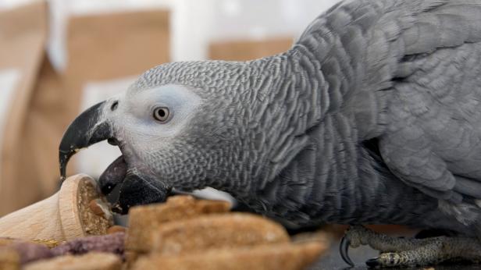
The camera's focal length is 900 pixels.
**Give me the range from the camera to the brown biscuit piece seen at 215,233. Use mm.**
about 341mm

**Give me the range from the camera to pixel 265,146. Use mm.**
about 455mm

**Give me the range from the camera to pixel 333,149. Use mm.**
about 459mm

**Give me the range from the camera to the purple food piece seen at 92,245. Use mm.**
about 387mm

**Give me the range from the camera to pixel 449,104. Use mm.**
about 454mm

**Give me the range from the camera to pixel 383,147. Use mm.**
about 452mm

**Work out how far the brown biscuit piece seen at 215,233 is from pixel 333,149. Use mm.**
about 135mm

